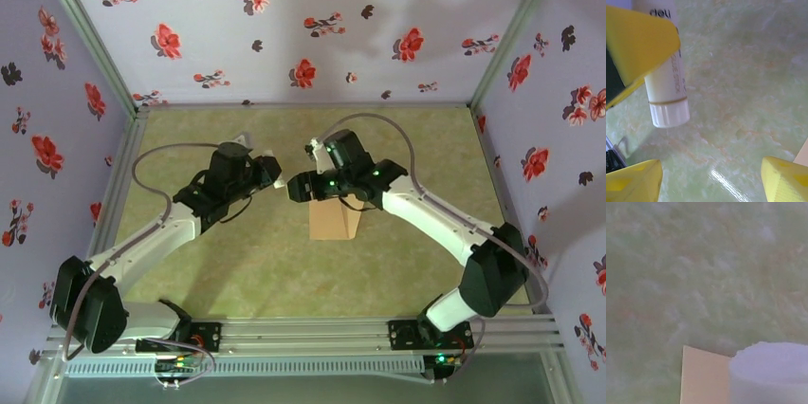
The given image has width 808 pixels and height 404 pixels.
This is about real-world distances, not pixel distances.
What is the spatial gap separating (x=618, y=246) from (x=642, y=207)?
0.049m

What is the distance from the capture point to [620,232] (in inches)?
14.04

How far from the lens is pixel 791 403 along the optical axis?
62mm

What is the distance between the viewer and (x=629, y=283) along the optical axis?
34.4 centimetres

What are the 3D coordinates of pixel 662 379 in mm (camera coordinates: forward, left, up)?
(326, 34, -60)

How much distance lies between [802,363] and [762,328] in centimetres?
33.5

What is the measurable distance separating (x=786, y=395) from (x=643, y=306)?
0.287 m

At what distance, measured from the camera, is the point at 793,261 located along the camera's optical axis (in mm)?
468

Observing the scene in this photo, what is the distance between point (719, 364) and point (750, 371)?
29.4 cm

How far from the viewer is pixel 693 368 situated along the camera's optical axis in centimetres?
34.4

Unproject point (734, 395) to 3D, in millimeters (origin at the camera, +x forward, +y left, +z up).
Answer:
(69, -5, -16)

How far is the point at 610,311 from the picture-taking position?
32.5 centimetres

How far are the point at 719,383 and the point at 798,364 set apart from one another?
0.288 meters

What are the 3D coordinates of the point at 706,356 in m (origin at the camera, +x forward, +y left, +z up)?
(0.355, 0.000, -0.046)

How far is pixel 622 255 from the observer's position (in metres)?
0.349

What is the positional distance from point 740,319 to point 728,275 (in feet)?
0.146

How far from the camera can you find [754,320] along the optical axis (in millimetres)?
401

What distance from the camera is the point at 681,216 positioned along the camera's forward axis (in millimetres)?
399
